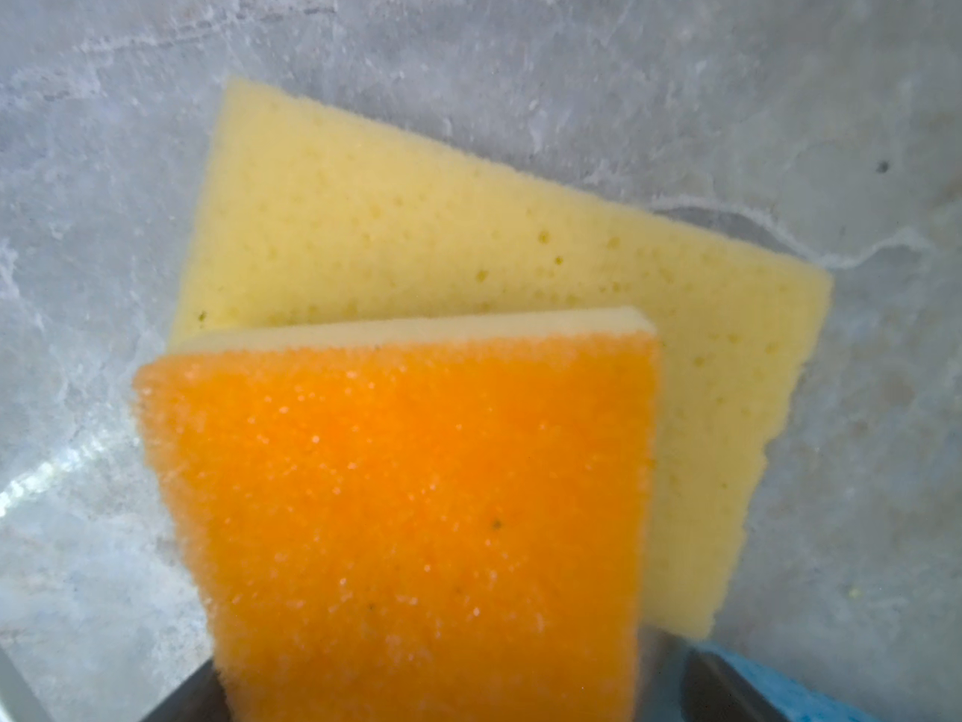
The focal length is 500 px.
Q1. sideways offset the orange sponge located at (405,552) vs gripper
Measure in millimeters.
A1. Left: 10 millimeters

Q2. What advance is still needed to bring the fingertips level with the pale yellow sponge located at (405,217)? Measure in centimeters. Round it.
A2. ~4 centimeters

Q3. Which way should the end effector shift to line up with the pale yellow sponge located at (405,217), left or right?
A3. Left

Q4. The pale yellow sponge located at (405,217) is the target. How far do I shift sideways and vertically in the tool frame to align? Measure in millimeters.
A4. Left: 13 millimeters and up: 73 millimeters

